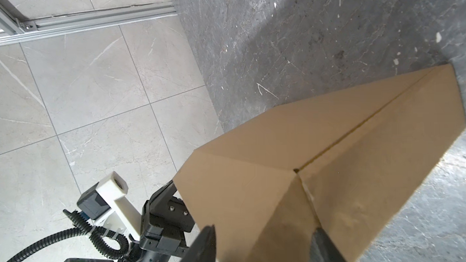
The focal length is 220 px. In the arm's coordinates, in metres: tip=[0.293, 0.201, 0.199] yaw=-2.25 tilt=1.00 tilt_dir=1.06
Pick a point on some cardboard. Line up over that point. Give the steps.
Cardboard: at (327, 163)
Where the gripper would land: (276, 226)
Error right in the picture ≈ -0.003 m
Error up in the picture ≈ 0.016 m
Picture right, in the arm's axes = (cos(yaw), sin(yaw)) = (cos(-2.25), sin(-2.25)) = (-0.628, -0.778)
Picture up, in the arm's axes = (-sin(yaw), cos(yaw)) = (0.778, -0.628)
Move = error right · picture right + error up · picture up = -0.003 · (-0.628, -0.778) + 0.016 · (0.778, -0.628) = (0.014, -0.008) m
New position = tip + move = (0.293, 0.201) + (0.014, -0.008) = (0.307, 0.193) m
Length of the move = √(0.014² + (-0.008)²) = 0.016 m
Lined up already (within 0.02 m)? 0.016 < 0.02, so yes
